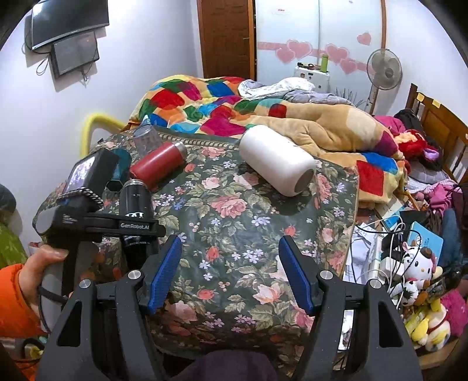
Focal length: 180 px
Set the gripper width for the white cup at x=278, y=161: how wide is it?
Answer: 7.9 centimetres.
